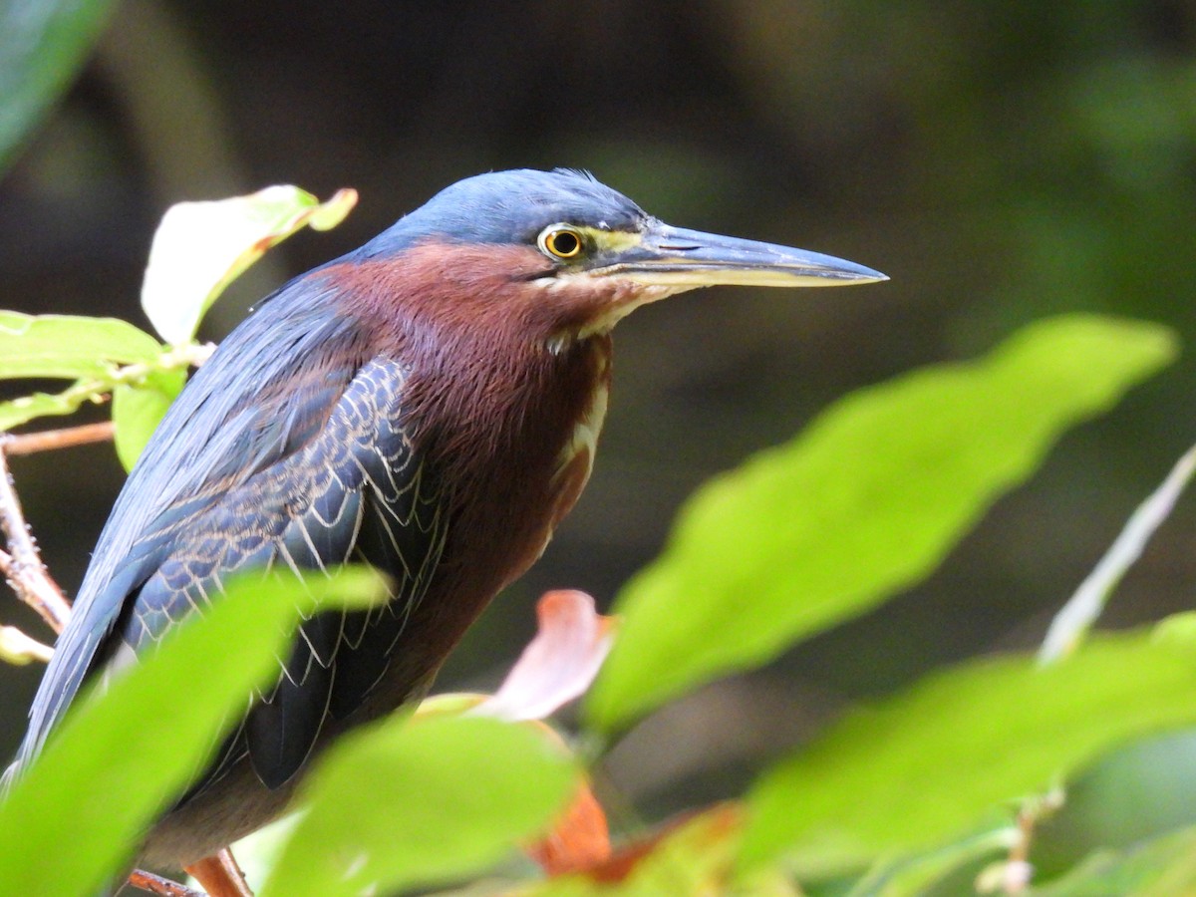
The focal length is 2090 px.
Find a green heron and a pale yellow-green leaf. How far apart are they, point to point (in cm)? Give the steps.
Green heron: pixel (382, 456), depth ≈ 51.0 cm
Pale yellow-green leaf: pixel (222, 247), depth ≈ 46.6 cm
Difference across the image ≈ 5.6 cm
Depth difference = 51.0 - 46.6 = 4.4 cm
Distance = √(difference across the image² + depth difference²) = √(5.6² + 4.4²) = 7.1 cm
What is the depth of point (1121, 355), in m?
0.25
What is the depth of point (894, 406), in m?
0.26
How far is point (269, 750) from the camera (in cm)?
51.8
